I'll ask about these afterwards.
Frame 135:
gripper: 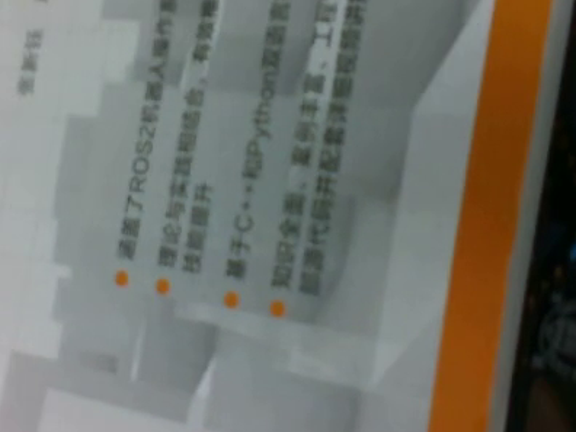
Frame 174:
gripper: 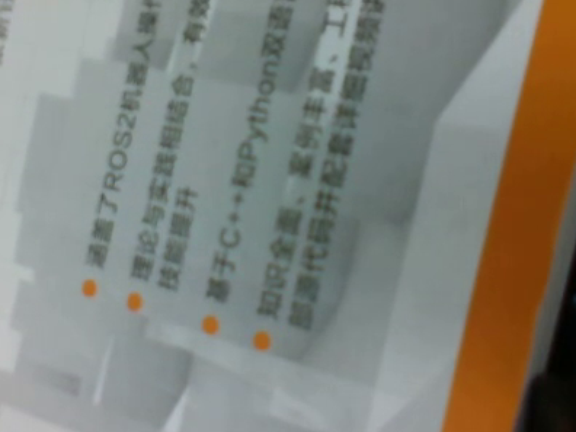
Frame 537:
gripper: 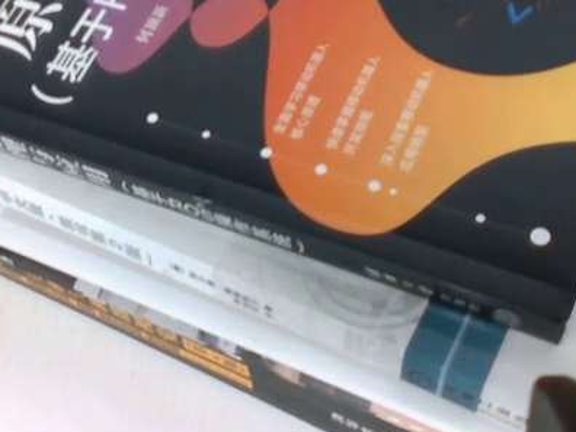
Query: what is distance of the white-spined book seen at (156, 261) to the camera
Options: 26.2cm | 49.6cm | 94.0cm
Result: 26.2cm
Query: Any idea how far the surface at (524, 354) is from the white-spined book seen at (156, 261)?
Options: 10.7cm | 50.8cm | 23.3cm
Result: 10.7cm
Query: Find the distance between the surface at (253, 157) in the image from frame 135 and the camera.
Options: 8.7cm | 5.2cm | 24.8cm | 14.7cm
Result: 14.7cm
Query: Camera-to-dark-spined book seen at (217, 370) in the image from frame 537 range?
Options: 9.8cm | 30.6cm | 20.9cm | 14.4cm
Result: 30.6cm
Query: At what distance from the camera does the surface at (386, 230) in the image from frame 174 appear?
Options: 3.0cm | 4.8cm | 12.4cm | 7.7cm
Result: 12.4cm
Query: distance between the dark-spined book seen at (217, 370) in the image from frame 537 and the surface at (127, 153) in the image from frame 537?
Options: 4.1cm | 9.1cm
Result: 9.1cm
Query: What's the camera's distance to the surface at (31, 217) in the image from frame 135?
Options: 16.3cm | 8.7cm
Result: 16.3cm
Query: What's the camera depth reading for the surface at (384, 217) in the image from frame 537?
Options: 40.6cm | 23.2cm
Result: 23.2cm
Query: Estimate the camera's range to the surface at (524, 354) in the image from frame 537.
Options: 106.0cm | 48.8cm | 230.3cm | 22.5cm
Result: 22.5cm
